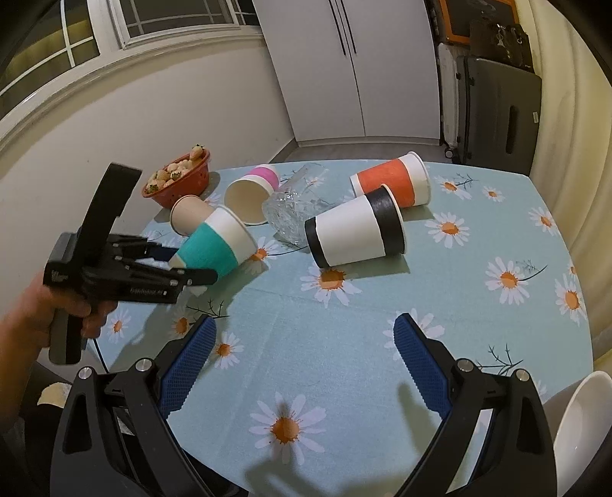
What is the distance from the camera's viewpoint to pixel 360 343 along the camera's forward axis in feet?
0.629

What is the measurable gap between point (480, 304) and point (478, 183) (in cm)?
22.9

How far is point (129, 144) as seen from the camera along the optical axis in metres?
0.576

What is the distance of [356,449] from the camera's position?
0.129 metres

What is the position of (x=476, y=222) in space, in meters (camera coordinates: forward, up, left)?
(0.243, 0.041, -0.225)

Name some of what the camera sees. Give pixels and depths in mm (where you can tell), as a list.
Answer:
- orange-banded paper cup (392, 184)
- black-banded white paper cup (355, 233): 213 mm
- daisy-print tablecloth (382, 317): 203 mm
- daisy-print table (344, 336): 200 mm

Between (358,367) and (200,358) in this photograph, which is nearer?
(200,358)

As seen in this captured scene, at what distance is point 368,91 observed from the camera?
1.139 metres

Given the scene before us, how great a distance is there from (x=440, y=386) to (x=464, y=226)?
253 mm

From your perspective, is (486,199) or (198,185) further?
(198,185)

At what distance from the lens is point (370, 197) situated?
0.702ft

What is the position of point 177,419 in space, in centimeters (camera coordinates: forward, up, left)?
(16.8, -16.8, 12.7)

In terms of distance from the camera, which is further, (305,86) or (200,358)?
(305,86)

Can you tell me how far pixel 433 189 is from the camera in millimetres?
306

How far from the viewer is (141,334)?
0.255m

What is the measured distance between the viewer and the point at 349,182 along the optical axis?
363 mm

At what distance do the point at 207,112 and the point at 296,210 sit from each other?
37.44 inches

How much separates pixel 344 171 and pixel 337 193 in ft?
0.267
